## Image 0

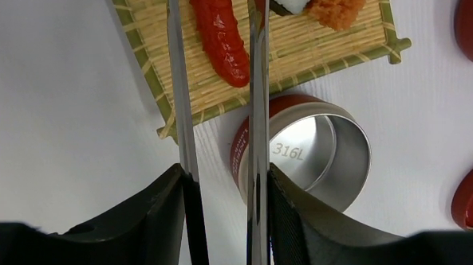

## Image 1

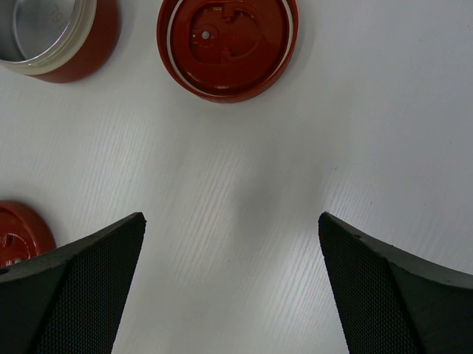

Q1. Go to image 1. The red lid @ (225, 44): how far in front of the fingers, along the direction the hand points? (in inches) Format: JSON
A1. {"result_in": 6.5}

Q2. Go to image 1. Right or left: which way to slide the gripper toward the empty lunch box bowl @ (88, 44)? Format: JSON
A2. {"result": "left"}

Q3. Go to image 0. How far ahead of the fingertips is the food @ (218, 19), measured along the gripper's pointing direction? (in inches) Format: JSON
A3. {"result_in": 4.5}

